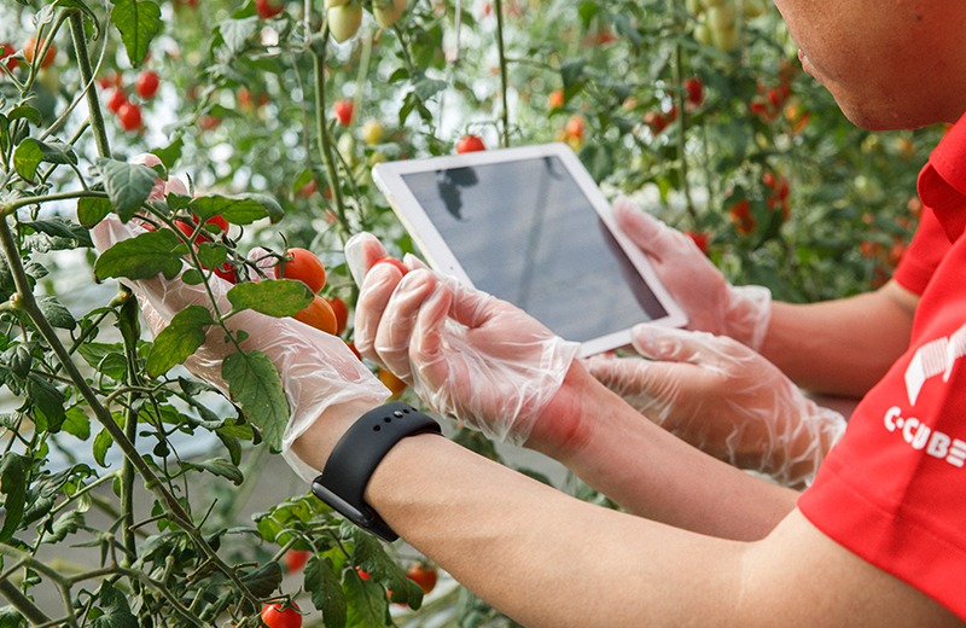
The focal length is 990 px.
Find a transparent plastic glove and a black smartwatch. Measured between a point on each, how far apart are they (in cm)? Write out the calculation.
Transparent plastic glove: at (278, 338), depth ≈ 57.0 cm
Black smartwatch: at (366, 460), depth ≈ 53.2 cm
Gap across the image ≈ 8.5 cm
Depth gap = 57.0 - 53.2 = 3.8 cm
Straight-line distance = √(gap across the image² + depth gap²) = √(8.5² + 3.8²) = 9.3 cm
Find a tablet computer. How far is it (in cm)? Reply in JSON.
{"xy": [530, 239], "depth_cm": 75.4}
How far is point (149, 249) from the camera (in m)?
0.479
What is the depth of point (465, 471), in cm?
54.0
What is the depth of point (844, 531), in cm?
48.5
